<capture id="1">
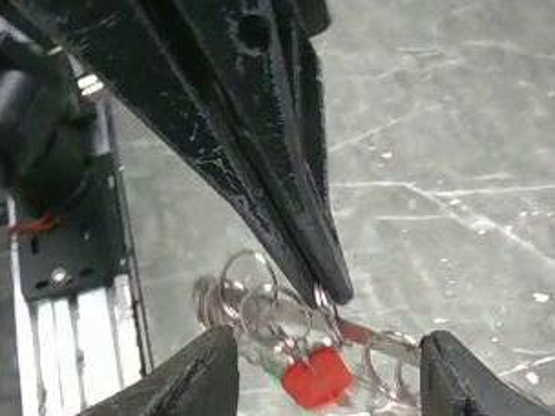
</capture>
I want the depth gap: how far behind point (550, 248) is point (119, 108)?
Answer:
Roughly 0.133 m farther from the camera.
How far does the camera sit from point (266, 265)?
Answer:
Roughly 0.545 m.
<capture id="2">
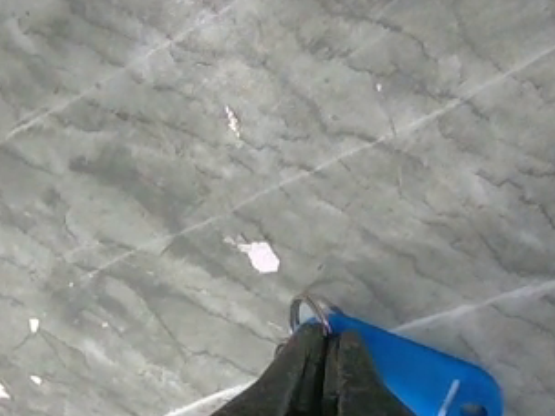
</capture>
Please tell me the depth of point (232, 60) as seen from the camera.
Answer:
About 0.142 m.
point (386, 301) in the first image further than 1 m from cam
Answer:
no
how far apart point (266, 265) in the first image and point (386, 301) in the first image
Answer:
roughly 0.096 m
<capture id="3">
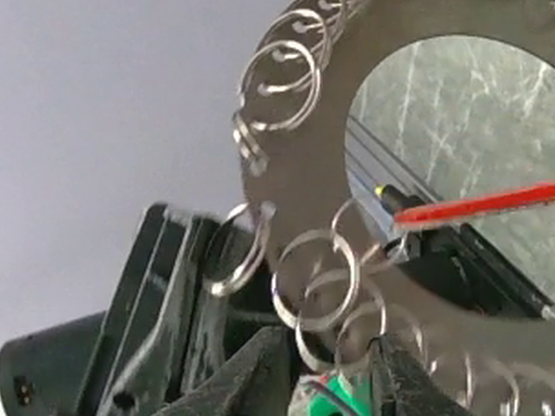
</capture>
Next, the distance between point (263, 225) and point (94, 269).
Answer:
Best guess: 0.655 m.
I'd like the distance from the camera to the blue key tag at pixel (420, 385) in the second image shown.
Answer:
Roughly 0.148 m.
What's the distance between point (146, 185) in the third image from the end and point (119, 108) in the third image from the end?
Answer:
Best guess: 0.085 m.
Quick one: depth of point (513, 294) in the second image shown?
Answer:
Close to 0.139 m.
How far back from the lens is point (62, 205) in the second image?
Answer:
About 0.169 m.
